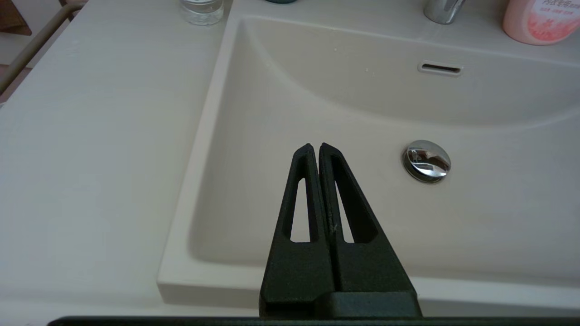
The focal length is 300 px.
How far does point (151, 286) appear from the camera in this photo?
0.885ft

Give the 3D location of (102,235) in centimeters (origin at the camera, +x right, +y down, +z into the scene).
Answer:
(-18.7, 6.6, 28.7)

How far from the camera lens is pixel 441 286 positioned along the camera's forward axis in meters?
0.220

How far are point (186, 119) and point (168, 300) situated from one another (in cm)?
21.9

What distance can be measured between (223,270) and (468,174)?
0.399 metres

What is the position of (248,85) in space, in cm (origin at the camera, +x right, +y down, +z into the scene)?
(-5.7, -11.0, 38.9)

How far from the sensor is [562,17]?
1.314 feet

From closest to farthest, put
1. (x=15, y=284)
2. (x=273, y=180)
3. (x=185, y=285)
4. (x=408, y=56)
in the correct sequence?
(x=185, y=285) < (x=15, y=284) < (x=273, y=180) < (x=408, y=56)

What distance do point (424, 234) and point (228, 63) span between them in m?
0.325

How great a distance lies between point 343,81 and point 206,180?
28.6 centimetres

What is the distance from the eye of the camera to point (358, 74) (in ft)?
1.449

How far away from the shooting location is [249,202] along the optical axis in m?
0.342

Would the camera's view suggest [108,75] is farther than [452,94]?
No

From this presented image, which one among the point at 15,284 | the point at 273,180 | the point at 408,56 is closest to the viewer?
the point at 15,284

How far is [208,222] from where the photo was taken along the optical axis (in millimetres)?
266

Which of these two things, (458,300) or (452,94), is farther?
(452,94)

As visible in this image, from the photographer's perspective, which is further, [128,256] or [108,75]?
[108,75]

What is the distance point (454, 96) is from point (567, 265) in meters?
0.272

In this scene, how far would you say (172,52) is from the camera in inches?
16.70

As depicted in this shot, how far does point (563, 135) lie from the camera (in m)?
0.463

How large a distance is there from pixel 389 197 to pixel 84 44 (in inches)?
19.01

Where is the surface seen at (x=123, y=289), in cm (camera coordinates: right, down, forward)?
(-15.3, 11.1, 26.6)

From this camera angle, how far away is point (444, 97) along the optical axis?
460mm
